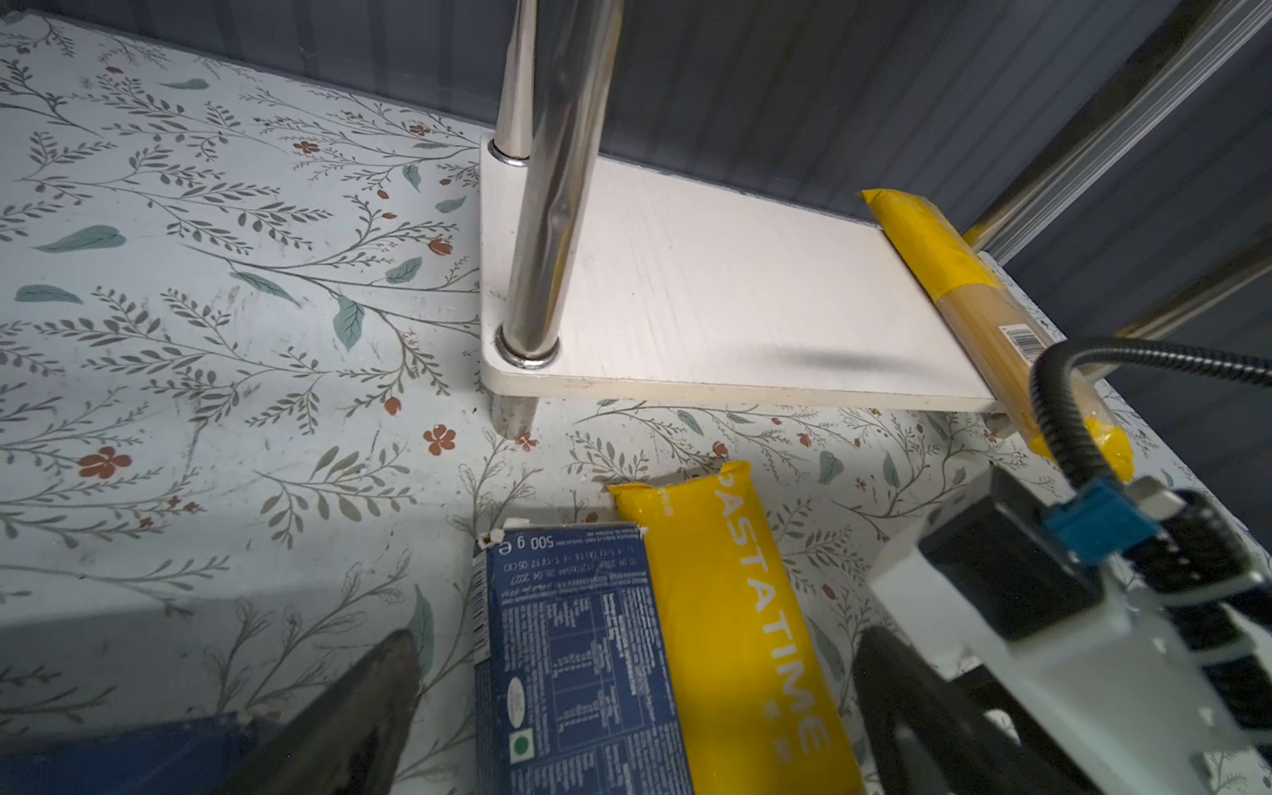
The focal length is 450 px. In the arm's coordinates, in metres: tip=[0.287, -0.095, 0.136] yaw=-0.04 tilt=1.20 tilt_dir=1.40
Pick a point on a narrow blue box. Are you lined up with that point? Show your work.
Narrow blue box: pixel (576, 702)
Where the gripper would land if lowered vertically: (556, 712)
Error right in the image ≈ 0.008 m
Error up in the image ≈ 0.003 m
Image right, in the arm's axes = (cos(yaw), sin(yaw)) = (cos(-0.04), sin(-0.04)) = (0.999, -0.040)
Image up, in the arm's axes = (-sin(yaw), cos(yaw)) = (0.040, 0.999)
Move = error right × image right + error up × image up = 0.008 × (0.999, -0.040) + 0.003 × (0.040, 0.999) = (0.008, 0.003) m
New position = tip + move = (0.287, -0.095) + (0.008, 0.003) = (0.295, -0.092) m
Length of the move = √(0.008² + 0.003²) = 0.009 m
Lined up (within 0.02 m)? 0.009 < 0.02, so yes
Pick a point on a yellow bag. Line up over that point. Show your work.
Yellow bag: pixel (766, 738)
Where the gripper would land if lowered vertically: (556, 712)
Error right in the image ≈ 0.090 m
Error up in the image ≈ -0.003 m
Image right, in the arm's axes = (cos(yaw), sin(yaw)) = (cos(-0.04), sin(-0.04)) = (0.999, -0.040)
Image up, in the arm's axes = (-sin(yaw), cos(yaw)) = (0.040, 0.999)
Move = error right × image right + error up × image up = 0.090 × (0.999, -0.040) + (-0.003) × (0.040, 0.999) = (0.090, -0.007) m
New position = tip + move = (0.287, -0.095) + (0.090, -0.007) = (0.377, -0.102) m
Length of the move = √(0.090² + (-0.007)²) = 0.090 m
Lined up before moving (within 0.02 m)? 0.090 ≥ 0.02, so no
